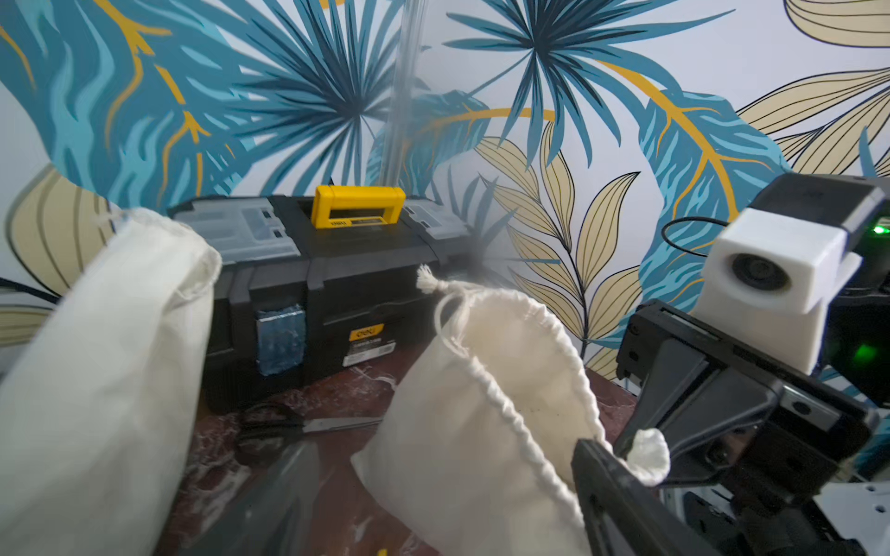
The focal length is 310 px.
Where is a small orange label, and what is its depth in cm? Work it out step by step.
Position in the image: (366, 332)
Edge pixels: (349, 336), (383, 328)
Span in the image = sqrt((383 - 349)^2 + (336 - 328)^2) = 35 px
Actual span ≈ 4.8 cm
Depth = focal length * actual span / span in the image = 310 * 4.8 / 35 = 42.5 cm
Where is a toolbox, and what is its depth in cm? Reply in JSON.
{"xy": [320, 302], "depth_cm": 35.1}
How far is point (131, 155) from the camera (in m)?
0.367
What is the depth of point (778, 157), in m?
0.452
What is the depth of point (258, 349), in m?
0.328
